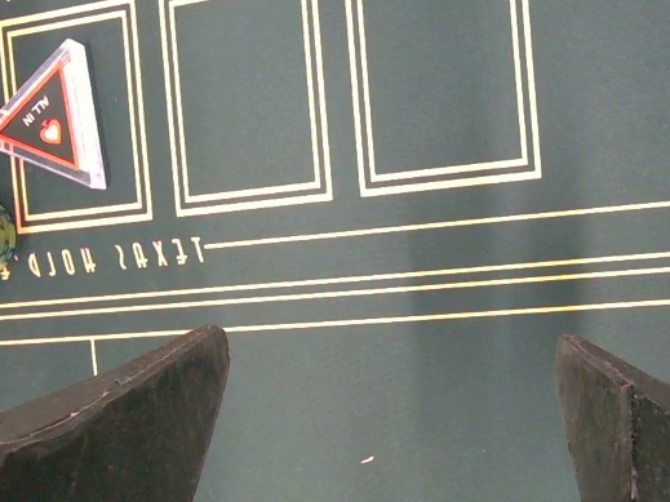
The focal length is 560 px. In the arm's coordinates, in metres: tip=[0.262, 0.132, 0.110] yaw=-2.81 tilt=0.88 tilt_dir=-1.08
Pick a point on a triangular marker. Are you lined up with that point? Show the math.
Triangular marker: pixel (40, 129)
Where the gripper would land if lowered vertically: (438, 313)
Error right in the picture ~ -0.191 m
Error up in the picture ~ 0.087 m
Picture right, in the arm's axes = (cos(yaw), sin(yaw)) = (cos(-2.81), sin(-2.81)) = (-0.946, -0.326)
Picture up, in the arm's axes = (-sin(yaw), cos(yaw)) = (0.326, -0.946)
Move = error right * picture right + error up * picture up = -0.191 * (-0.946, -0.326) + 0.087 * (0.326, -0.946) = (0.209, -0.020) m
Target = tip + move = (0.262, 0.132) + (0.209, -0.020) = (0.471, 0.112) m
Distance to move = sqrt(0.209**2 + (-0.020)**2) = 0.210 m
Lined up (within 0.02 m)? 0.210 >= 0.02, so no
